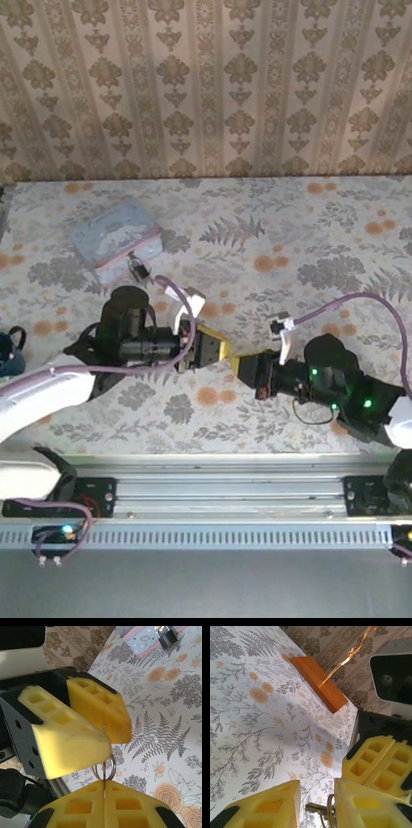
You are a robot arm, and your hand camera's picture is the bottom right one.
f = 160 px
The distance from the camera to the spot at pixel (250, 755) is twenty-six centimetres.
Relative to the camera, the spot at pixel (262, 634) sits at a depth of forty-nine centimetres.
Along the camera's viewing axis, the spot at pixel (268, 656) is forty-four centimetres out.
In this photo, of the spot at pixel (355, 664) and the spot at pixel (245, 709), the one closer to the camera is the spot at pixel (245, 709).
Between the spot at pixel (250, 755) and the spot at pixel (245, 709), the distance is nine centimetres.
